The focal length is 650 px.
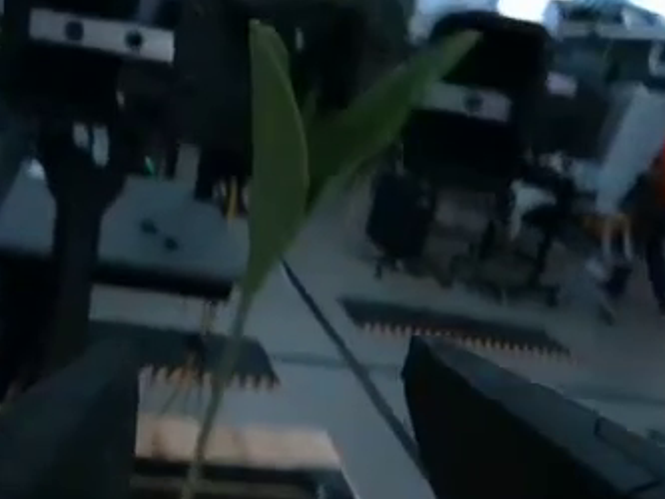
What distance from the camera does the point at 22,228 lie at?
99.5cm

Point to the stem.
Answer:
(210,412)

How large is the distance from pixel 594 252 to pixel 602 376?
4.498 feet

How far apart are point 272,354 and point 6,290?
83.18 inches

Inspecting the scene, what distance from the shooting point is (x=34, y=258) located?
36.75 inches

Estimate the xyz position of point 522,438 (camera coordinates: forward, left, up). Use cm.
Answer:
(7.7, -2.1, -2.1)

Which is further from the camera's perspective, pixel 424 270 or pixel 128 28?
pixel 424 270

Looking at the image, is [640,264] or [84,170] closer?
[84,170]

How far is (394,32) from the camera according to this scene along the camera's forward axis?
223 millimetres

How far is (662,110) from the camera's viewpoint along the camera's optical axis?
4.96m

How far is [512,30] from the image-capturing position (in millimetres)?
249

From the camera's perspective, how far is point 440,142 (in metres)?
0.25

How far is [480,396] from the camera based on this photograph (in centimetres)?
8.6

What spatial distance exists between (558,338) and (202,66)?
14.145 ft

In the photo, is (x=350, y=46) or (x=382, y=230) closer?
(x=350, y=46)

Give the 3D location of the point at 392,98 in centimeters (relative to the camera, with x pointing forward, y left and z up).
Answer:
(22.1, -1.9, 5.0)

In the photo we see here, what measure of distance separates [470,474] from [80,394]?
0.05 metres

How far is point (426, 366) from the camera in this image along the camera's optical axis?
10.1 centimetres
